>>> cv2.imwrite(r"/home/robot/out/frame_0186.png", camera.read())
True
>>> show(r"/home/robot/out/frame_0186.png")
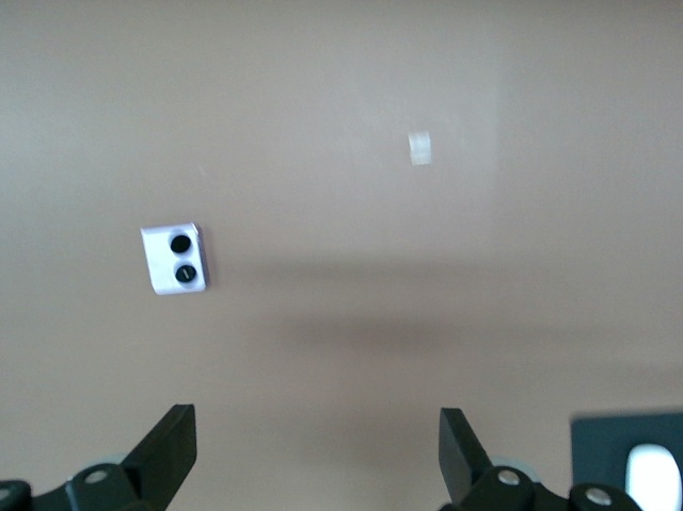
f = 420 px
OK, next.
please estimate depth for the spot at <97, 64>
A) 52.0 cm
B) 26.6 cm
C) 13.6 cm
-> A) 52.0 cm
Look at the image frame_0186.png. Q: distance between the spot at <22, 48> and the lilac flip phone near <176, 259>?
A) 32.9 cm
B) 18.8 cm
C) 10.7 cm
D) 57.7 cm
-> A) 32.9 cm
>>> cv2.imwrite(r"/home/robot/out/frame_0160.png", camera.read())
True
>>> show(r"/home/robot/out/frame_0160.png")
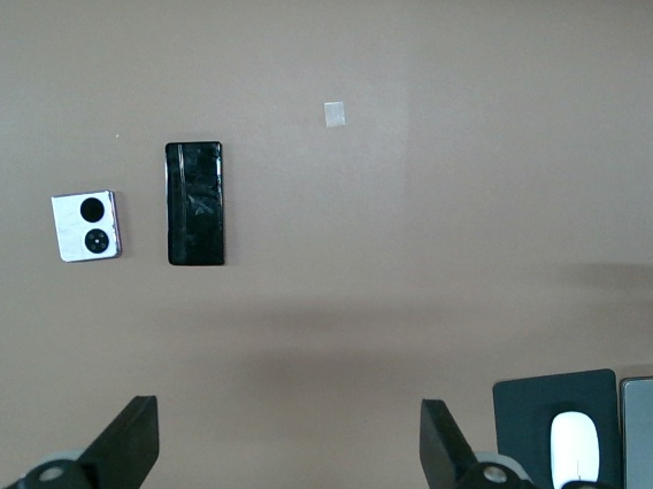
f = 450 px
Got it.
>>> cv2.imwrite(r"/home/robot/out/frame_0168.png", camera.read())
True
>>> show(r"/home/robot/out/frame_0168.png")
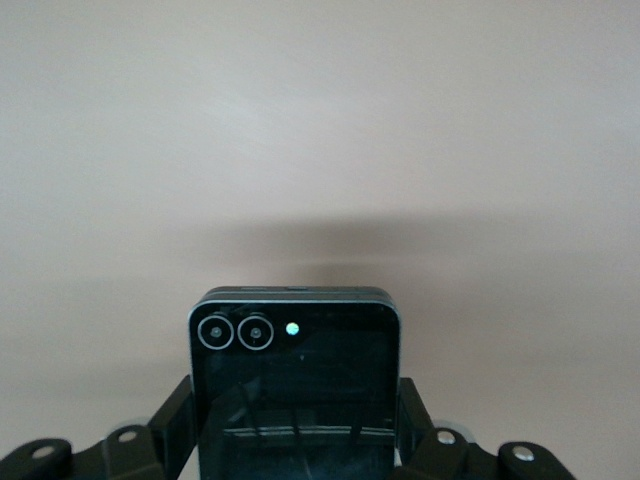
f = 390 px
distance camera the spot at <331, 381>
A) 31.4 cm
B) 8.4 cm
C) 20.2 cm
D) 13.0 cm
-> D) 13.0 cm
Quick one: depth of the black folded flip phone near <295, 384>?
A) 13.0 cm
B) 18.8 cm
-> A) 13.0 cm
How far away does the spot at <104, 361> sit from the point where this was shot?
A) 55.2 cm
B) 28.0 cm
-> B) 28.0 cm
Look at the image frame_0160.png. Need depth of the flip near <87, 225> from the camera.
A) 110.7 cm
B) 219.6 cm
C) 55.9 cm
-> C) 55.9 cm
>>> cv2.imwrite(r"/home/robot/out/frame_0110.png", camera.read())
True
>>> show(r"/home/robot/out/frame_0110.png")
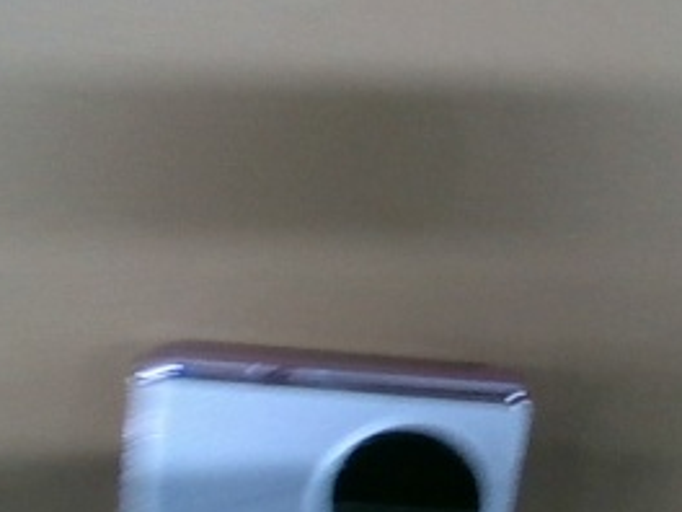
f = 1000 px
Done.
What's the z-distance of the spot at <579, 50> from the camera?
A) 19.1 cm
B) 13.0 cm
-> A) 19.1 cm
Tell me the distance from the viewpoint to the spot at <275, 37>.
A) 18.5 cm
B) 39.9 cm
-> A) 18.5 cm
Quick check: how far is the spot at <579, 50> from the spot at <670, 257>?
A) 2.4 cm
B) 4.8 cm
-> B) 4.8 cm
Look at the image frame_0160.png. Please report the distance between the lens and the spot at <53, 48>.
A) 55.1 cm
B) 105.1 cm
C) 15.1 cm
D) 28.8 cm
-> A) 55.1 cm
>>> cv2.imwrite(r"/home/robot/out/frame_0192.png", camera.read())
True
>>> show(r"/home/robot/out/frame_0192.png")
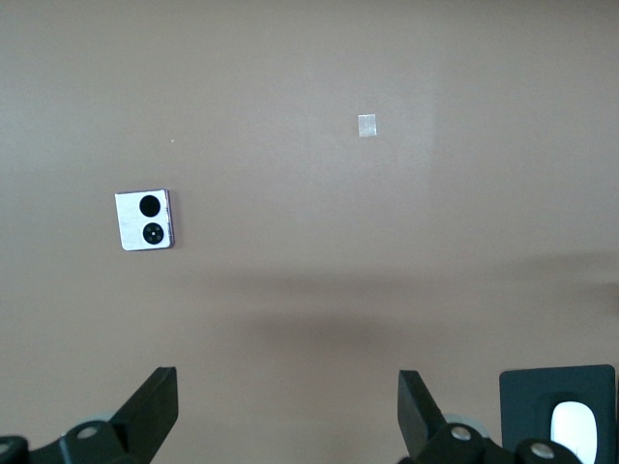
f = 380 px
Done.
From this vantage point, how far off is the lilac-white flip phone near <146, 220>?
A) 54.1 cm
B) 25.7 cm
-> A) 54.1 cm
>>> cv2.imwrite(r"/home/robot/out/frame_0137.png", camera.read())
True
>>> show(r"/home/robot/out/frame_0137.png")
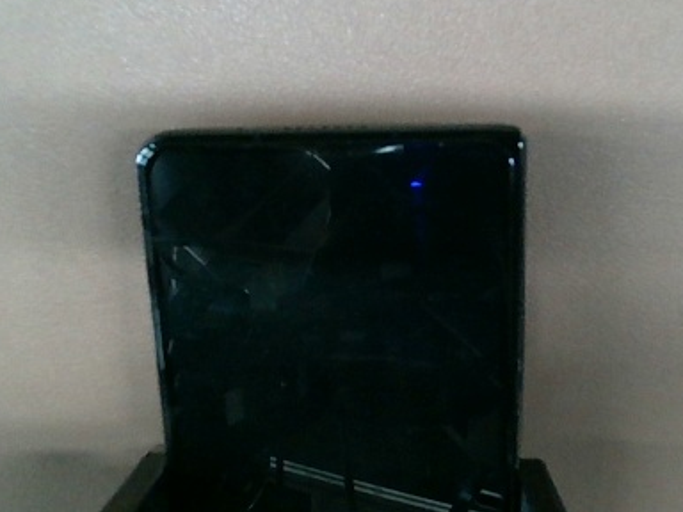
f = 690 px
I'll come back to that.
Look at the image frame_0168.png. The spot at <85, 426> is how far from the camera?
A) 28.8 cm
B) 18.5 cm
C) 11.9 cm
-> A) 28.8 cm
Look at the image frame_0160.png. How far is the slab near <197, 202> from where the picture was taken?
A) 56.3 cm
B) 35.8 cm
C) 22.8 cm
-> A) 56.3 cm
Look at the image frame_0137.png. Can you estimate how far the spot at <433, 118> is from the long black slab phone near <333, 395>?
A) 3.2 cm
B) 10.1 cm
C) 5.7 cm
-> C) 5.7 cm
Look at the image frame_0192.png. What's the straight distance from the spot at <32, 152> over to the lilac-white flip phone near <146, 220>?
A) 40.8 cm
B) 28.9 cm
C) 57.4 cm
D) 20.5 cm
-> D) 20.5 cm
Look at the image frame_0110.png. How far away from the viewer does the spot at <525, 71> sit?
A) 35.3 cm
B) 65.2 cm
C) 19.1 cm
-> C) 19.1 cm
